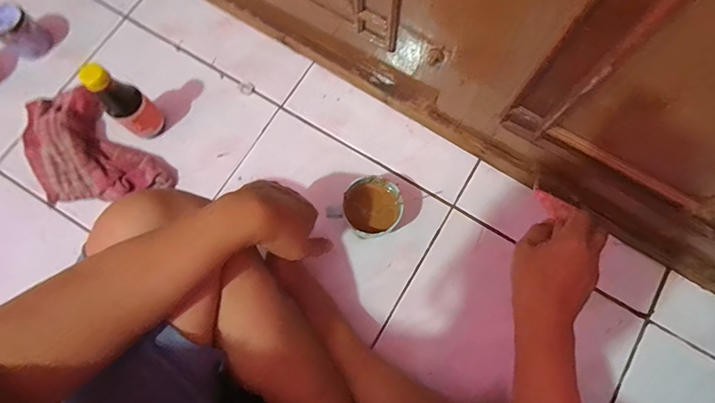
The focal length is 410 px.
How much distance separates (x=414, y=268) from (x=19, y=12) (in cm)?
72.4

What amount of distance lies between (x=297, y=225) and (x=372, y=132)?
267 millimetres

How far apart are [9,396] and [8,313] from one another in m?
0.060

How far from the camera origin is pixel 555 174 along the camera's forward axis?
55.5 cm

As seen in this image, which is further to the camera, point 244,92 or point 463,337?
point 244,92

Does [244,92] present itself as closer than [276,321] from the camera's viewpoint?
No

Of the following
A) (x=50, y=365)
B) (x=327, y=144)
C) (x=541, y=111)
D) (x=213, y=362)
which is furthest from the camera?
(x=327, y=144)

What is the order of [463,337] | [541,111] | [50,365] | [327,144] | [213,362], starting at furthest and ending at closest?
[327,144] > [463,337] > [541,111] > [213,362] > [50,365]

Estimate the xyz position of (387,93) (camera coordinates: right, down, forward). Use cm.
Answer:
(4.6, -16.3, 62.6)

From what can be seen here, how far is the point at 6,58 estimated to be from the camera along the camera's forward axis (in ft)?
2.263

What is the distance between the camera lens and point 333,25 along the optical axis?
0.688m

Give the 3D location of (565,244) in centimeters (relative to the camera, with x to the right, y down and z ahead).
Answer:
(20.5, 4.2, 40.2)

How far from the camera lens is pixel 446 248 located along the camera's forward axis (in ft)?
1.923

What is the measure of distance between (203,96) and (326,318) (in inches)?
15.98

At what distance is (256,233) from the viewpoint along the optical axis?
0.382 meters

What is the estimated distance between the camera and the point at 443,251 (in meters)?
0.585

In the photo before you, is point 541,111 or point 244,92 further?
point 244,92

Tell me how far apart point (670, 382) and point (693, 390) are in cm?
2.7

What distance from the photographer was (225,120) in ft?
2.084

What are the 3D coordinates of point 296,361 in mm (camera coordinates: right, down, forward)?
(-66, 174, 447)

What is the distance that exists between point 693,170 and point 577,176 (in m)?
0.136

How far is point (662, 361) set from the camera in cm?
58.6

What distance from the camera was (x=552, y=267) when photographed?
0.398 metres
